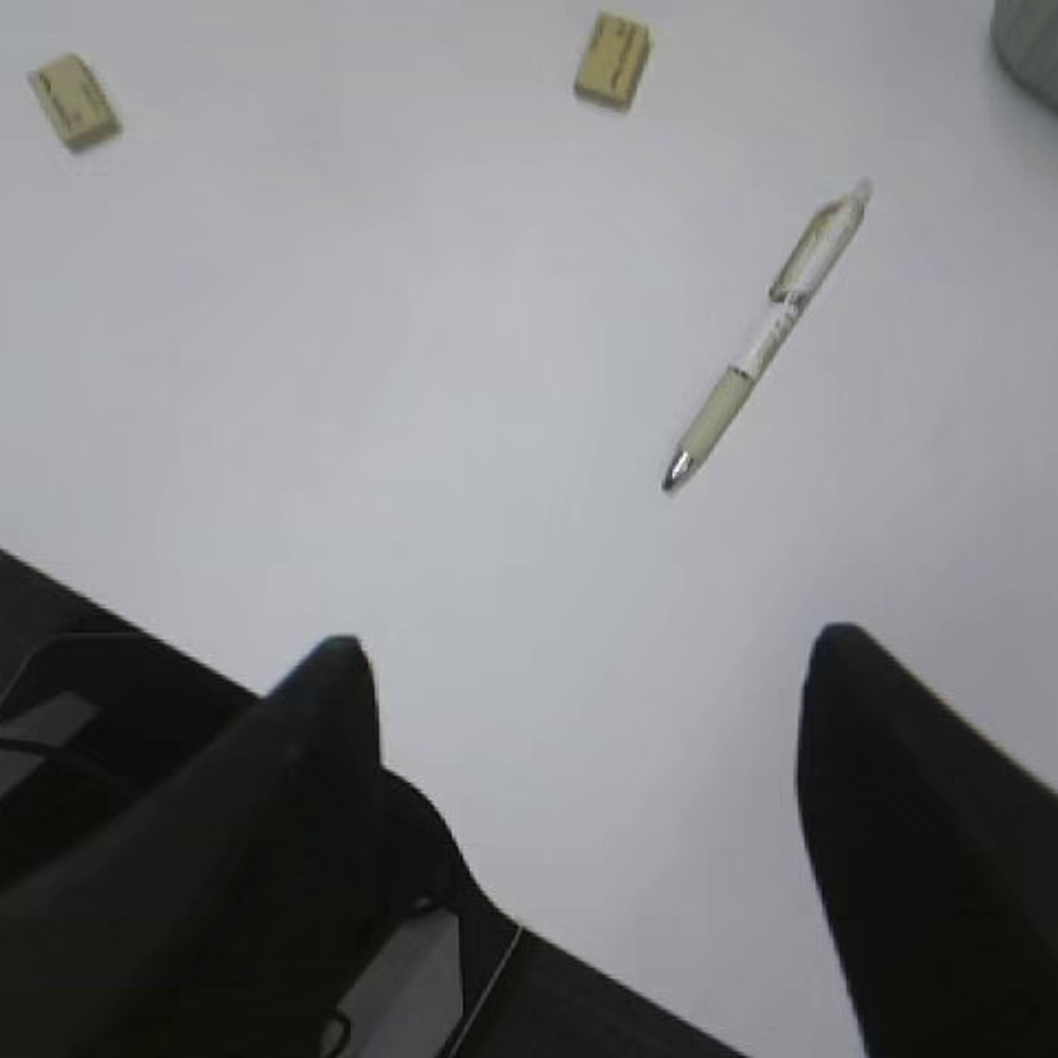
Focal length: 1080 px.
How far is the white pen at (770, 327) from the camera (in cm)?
41.7
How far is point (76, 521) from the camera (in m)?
0.410
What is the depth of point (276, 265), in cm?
41.9
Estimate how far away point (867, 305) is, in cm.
41.7
